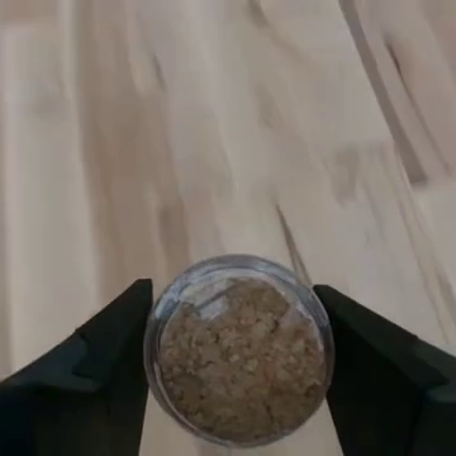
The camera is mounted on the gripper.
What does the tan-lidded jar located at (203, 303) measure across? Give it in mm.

36

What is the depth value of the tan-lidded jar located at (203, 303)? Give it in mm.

77

